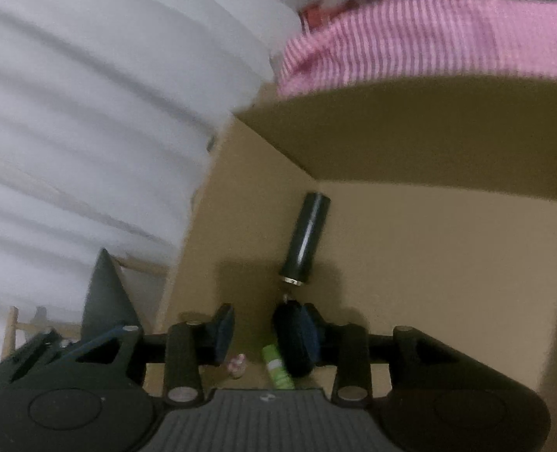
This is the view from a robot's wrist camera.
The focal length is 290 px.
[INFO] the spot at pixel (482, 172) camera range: 14.1 cm
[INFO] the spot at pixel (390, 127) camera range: 13.9 cm
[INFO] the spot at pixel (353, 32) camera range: 25.3 cm
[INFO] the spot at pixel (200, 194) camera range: 17.6 cm
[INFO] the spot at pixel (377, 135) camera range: 15.3 cm
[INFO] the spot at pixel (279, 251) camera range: 22.9 cm
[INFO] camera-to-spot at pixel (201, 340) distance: 8.8 cm
